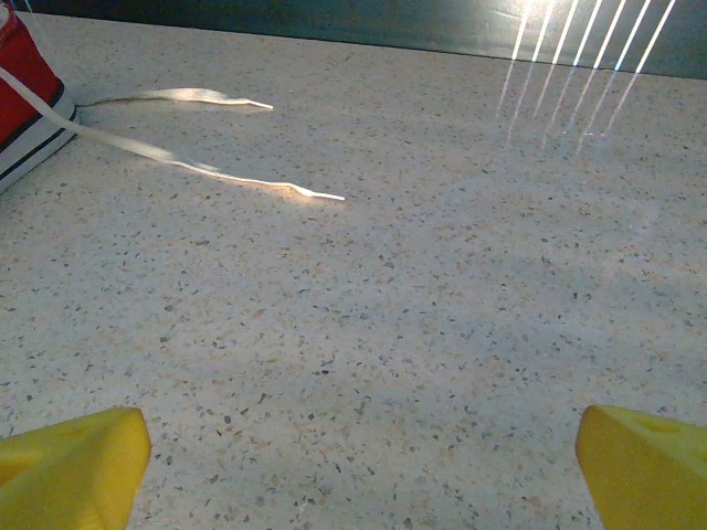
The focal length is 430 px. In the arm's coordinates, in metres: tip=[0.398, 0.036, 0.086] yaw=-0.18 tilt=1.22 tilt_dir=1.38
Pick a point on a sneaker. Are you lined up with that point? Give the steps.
Sneaker: pixel (38, 113)
Going straight down, the gripper lands at: (351, 520)
Gap right in the image ≈ -0.200 m
Gap up in the image ≈ 0.216 m
Image right, in the arm's axes = (cos(yaw), sin(yaw)) = (cos(-0.18), sin(-0.18)) = (0.984, -0.179)
Image up, in the arm's axes = (-sin(yaw), cos(yaw)) = (0.179, 0.984)
Move = gap right · image right + gap up · image up = -0.200 · (0.984, -0.179) + 0.216 · (0.179, 0.984) = (-0.158, 0.248) m
Goal = tip + move = (0.398, 0.036) + (-0.158, 0.248) = (0.240, 0.284) m
Distance to move = √((-0.158)² + 0.248²) = 0.294 m
Lined up (within 0.02 m)? 0.294 ≥ 0.02, so no
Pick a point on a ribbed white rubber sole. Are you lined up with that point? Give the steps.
Ribbed white rubber sole: pixel (40, 138)
Going straight down, the gripper lands at: (351, 520)
Gap right in the image ≈ -0.202 m
Gap up in the image ≈ 0.209 m
Image right, in the arm's axes = (cos(yaw), sin(yaw)) = (cos(-0.18), sin(-0.18)) = (0.984, -0.179)
Image up, in the arm's axes = (-sin(yaw), cos(yaw)) = (0.179, 0.984)
Move = gap right · image right + gap up · image up = -0.202 · (0.984, -0.179) + 0.209 · (0.179, 0.984) = (-0.161, 0.242) m
Goal = tip + move = (0.398, 0.036) + (-0.161, 0.242) = (0.237, 0.278) m
Distance to move = √((-0.161)² + 0.242²) = 0.291 m
Lined up (within 0.02 m)? 0.291 ≥ 0.02, so no
